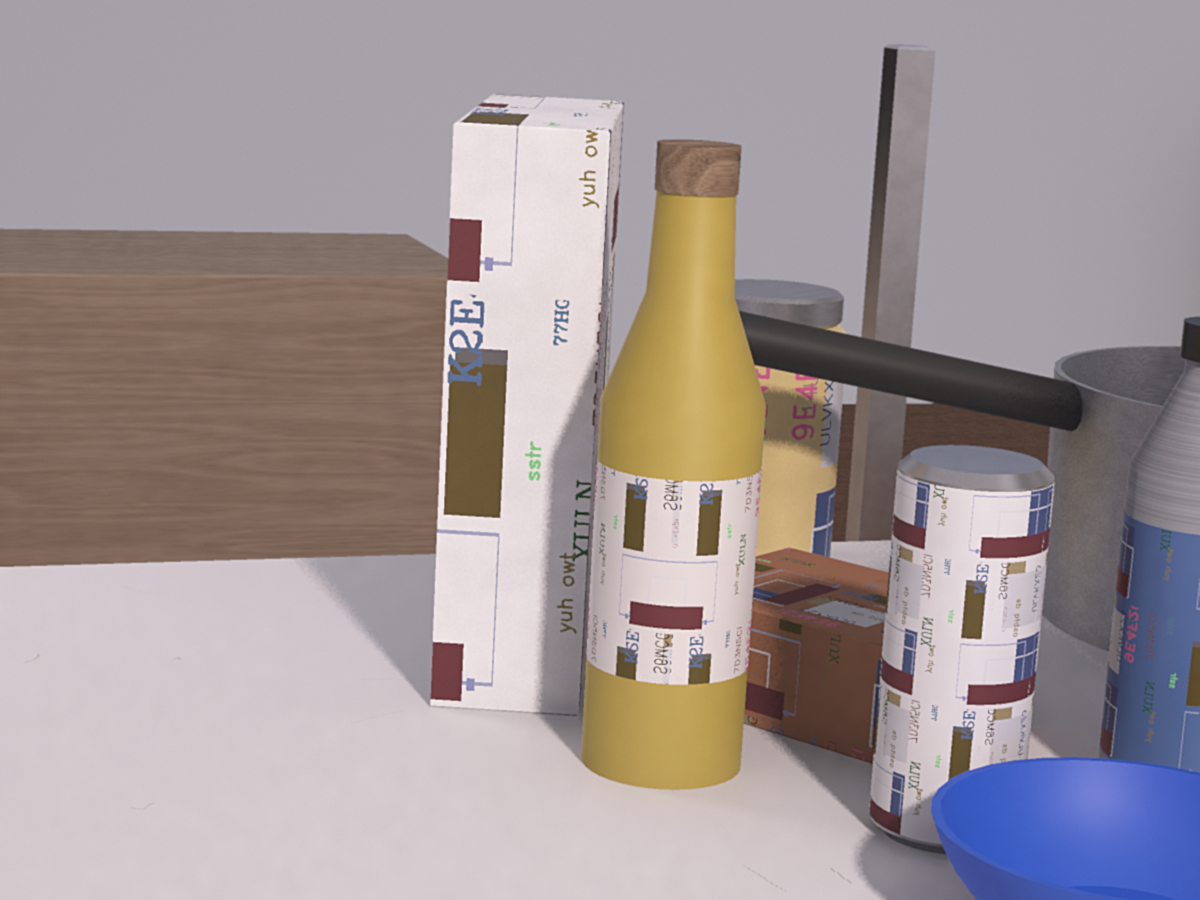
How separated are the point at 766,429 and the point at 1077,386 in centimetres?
14.9

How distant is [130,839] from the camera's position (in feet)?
2.588

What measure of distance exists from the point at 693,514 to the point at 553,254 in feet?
0.406

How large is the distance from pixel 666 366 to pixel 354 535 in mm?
2836

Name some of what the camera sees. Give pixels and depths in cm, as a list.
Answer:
- bottle [677,500]: 83.9 cm
- can [957,626]: 79.4 cm

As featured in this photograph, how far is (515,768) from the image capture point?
34.46 inches

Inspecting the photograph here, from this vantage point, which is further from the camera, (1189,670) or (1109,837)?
(1189,670)

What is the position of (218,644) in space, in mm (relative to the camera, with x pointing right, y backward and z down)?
(-161, -1004, 82)

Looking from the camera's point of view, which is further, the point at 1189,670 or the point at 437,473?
the point at 437,473

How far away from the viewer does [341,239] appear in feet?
12.949

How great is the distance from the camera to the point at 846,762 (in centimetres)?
90.1

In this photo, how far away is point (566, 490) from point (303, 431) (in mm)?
2697

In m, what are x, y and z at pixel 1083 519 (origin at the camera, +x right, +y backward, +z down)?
(0.218, -1.071, 0.031)

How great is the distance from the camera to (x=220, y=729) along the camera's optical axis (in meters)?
0.900

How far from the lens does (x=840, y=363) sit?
1036 mm

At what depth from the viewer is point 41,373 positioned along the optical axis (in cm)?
343.9

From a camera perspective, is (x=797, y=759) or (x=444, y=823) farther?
(x=797, y=759)

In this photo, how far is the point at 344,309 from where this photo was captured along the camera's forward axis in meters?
3.557
